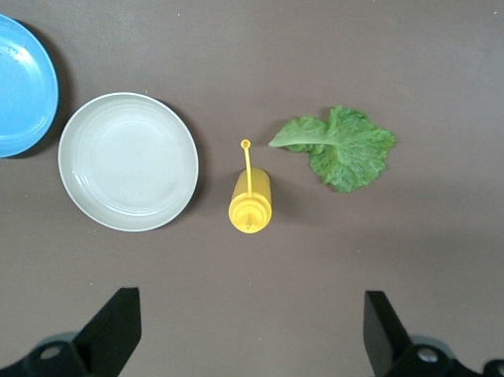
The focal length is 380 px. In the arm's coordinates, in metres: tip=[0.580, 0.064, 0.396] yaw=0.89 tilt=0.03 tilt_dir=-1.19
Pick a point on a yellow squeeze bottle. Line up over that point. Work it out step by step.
Yellow squeeze bottle: at (251, 205)
Spot straight below the gripper: (275, 160)
Error right in the picture ≈ -0.023 m
Error up in the picture ≈ -0.025 m
Picture right, in the arm's axes = (cos(yaw), sin(yaw)) = (cos(0.89), sin(0.89)) = (0.629, 0.777)
Picture up, in the arm's axes = (-sin(yaw), cos(yaw)) = (-0.777, 0.629)
Move = error right × picture right + error up × picture up = -0.023 × (0.629, 0.777) + (-0.025) × (-0.777, 0.629) = (0.005, -0.034) m
New position = tip + move = (0.580, 0.064) + (0.005, -0.034) = (0.585, 0.030) m
Length of the move = √(0.005² + (-0.034)²) = 0.034 m
Lined up before moving (within 0.02 m)? 0.034 ≥ 0.02, so no
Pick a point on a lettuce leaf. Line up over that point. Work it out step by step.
Lettuce leaf: at (348, 147)
Spot straight below the gripper: (275, 160)
Error right in the picture ≈ 0.102 m
Error up in the picture ≈ 0.021 m
Picture right, in the arm's axes = (cos(yaw), sin(yaw)) = (cos(0.89), sin(0.89)) = (0.629, 0.777)
Picture up, in the arm's axes = (-sin(yaw), cos(yaw)) = (-0.777, 0.629)
Move = error right × picture right + error up × picture up = 0.102 × (0.629, 0.777) + 0.021 × (-0.777, 0.629) = (0.048, 0.092) m
New position = tip + move = (0.580, 0.064) + (0.048, 0.092) = (0.628, 0.156) m
Length of the move = √(0.048² + 0.092²) = 0.104 m
Lined up before moving (within 0.02 m)? 0.104 ≥ 0.02, so no
